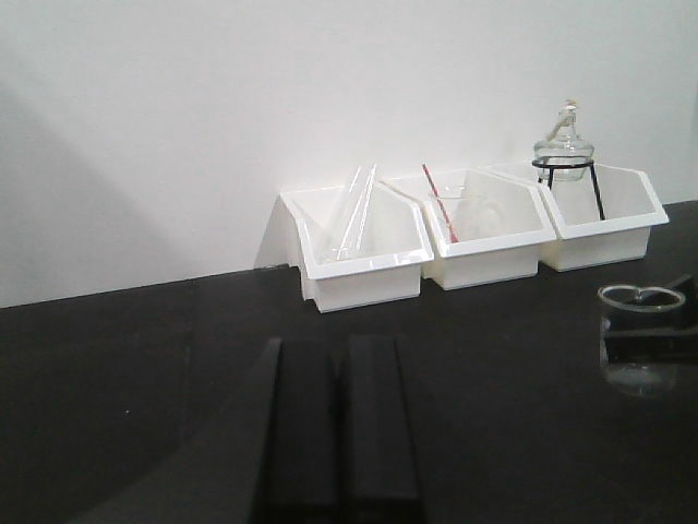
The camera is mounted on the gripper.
depth to the point at x=323, y=259 (mm) = 772
closer to viewer the point at x=443, y=316 vs the point at x=52, y=502 = point at x=52, y=502
depth to the point at x=629, y=52 (mm) = 878
